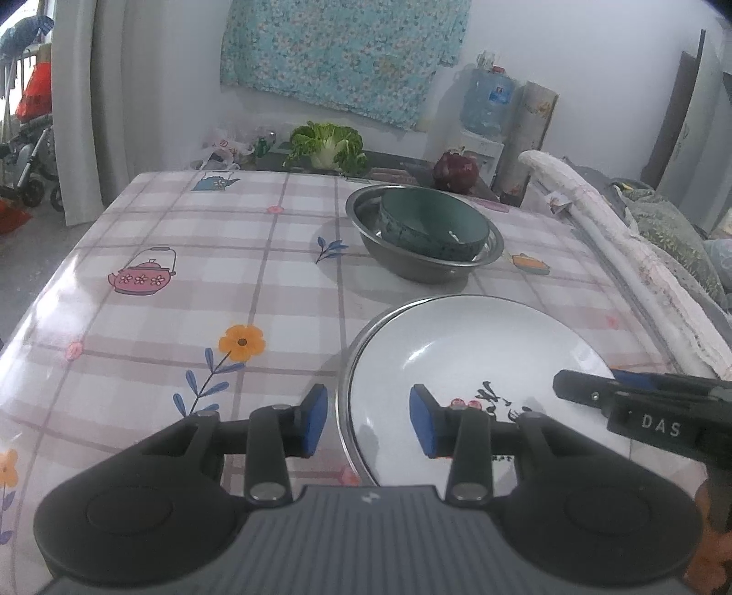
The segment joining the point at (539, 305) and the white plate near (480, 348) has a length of 19 cm.
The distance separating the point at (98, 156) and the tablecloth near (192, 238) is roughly 139 cm.
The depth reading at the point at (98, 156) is 105 cm.
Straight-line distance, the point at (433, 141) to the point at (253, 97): 115 cm.
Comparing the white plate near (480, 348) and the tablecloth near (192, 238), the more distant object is the tablecloth.
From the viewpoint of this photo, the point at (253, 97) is 167 cm away.
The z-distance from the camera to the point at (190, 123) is 145 cm.
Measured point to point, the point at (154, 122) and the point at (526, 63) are 209 cm apart.
